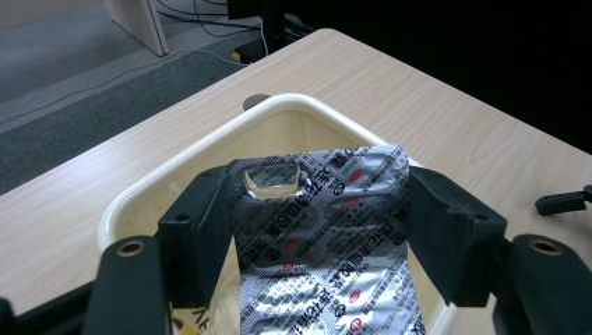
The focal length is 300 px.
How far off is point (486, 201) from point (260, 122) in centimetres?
29.3

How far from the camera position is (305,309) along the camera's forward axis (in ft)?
0.298

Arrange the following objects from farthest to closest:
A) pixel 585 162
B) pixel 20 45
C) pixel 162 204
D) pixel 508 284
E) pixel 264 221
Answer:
pixel 20 45, pixel 585 162, pixel 162 204, pixel 264 221, pixel 508 284

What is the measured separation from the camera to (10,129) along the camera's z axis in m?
1.222

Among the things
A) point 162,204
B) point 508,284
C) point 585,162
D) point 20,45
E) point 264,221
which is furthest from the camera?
point 20,45

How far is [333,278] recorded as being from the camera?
0.096m

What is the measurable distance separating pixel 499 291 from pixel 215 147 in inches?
6.20

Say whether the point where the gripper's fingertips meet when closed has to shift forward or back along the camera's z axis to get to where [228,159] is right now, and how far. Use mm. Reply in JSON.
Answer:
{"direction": "forward", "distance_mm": 91}

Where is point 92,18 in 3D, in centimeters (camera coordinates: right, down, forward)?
(-119.6, -87.8, 176.8)

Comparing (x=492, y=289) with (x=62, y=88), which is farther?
(x=62, y=88)

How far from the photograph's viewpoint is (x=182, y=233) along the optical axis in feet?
0.223

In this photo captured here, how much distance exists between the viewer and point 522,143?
0.407m

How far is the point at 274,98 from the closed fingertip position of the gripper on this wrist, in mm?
110

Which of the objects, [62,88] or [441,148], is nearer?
[441,148]

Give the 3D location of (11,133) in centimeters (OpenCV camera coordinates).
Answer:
(-114.2, -13.9, 120.9)

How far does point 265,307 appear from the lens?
0.298 ft

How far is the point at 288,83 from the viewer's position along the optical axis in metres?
0.460

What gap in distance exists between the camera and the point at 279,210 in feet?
0.315

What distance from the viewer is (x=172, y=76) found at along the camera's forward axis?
1480 millimetres

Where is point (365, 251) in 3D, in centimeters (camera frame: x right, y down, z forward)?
(2.2, 2.7, 9.9)

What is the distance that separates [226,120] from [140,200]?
0.259 m

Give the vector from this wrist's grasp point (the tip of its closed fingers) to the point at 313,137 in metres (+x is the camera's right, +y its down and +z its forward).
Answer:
(0.003, -0.030, 0.114)

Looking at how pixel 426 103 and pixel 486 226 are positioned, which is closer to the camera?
pixel 486 226

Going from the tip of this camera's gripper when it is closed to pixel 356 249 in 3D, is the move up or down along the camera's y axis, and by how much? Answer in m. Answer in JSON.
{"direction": "down", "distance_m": 0.019}

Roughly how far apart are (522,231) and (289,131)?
0.946 ft

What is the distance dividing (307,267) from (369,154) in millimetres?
42

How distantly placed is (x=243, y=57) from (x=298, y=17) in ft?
1.134
